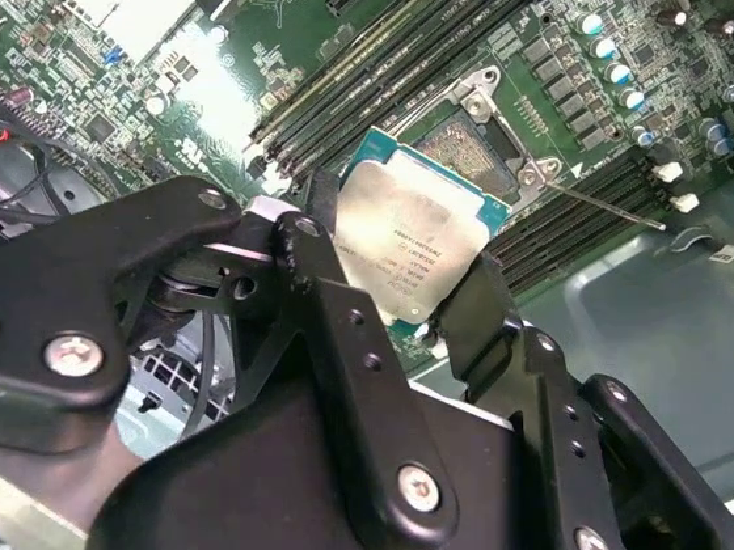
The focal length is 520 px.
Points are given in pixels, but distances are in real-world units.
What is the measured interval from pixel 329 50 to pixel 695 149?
0.613 ft

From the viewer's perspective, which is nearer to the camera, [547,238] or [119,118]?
[119,118]

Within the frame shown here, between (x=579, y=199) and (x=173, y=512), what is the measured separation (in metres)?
0.262

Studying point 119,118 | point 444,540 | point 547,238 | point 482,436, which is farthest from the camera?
point 547,238

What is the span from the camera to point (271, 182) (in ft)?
0.822

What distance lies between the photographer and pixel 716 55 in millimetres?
233

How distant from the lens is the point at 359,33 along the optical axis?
0.231 meters

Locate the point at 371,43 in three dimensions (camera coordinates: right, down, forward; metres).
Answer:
(0.002, -0.105, 0.232)

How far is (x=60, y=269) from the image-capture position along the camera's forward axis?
69 mm

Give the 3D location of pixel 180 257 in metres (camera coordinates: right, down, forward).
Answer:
(-0.036, -0.003, 0.098)

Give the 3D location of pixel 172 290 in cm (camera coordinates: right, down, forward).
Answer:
(-3.7, 0.3, 9.9)

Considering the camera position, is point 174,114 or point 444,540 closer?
point 444,540

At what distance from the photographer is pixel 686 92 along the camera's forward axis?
9.51 inches

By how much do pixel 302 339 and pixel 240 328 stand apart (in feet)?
0.085

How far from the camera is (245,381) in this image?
100 millimetres

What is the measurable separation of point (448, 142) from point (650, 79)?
0.318 ft

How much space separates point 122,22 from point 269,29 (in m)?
0.064

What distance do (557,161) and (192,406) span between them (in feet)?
0.725

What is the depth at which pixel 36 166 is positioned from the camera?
0.875 ft

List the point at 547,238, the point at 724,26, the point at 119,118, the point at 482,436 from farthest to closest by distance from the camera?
the point at 547,238
the point at 119,118
the point at 724,26
the point at 482,436

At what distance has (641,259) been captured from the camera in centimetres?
27.6

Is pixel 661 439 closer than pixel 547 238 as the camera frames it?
Yes

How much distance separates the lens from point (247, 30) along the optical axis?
23.2 cm
